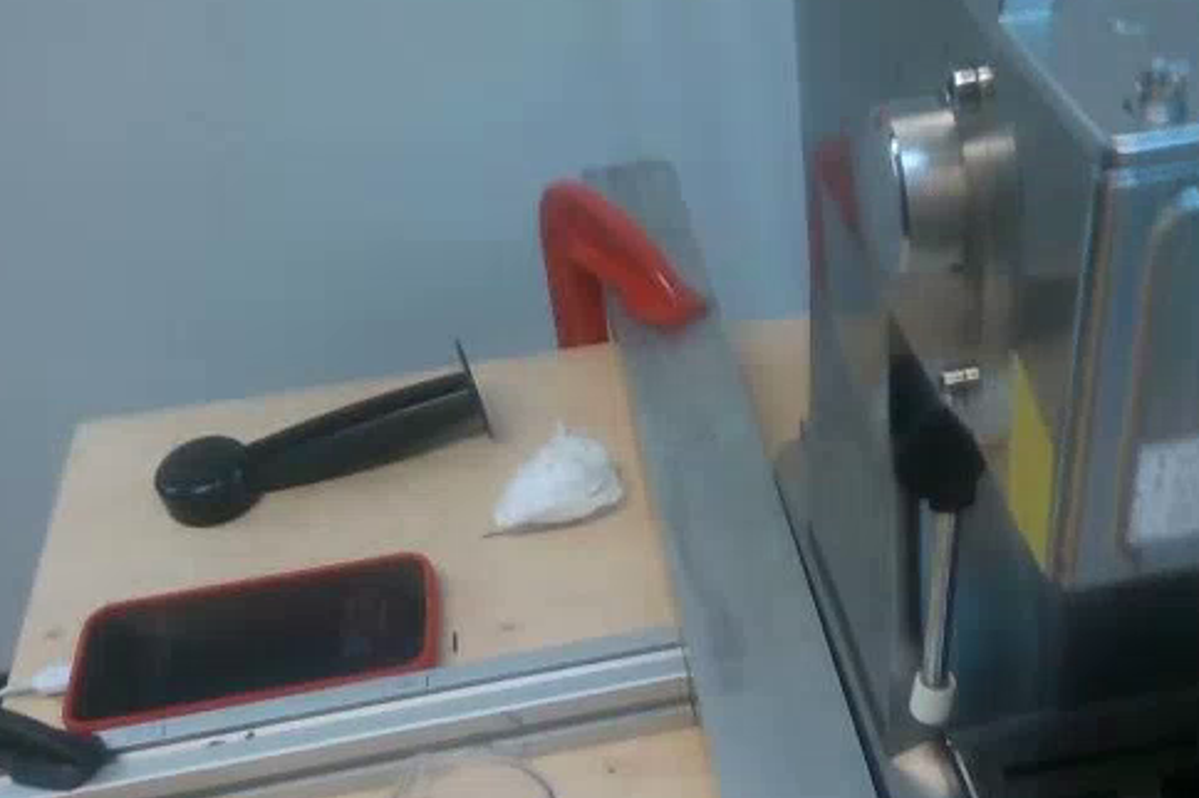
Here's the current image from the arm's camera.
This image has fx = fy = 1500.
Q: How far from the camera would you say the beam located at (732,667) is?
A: The depth is 53.8 cm.
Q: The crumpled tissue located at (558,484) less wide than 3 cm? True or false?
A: false
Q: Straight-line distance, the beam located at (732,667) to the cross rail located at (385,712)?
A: 13.9 cm
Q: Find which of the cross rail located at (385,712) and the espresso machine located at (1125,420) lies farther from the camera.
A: That would be the cross rail.
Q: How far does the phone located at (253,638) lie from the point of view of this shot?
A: Roughly 63.2 cm from the viewpoint.
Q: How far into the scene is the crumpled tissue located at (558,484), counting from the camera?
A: 68.4 cm.
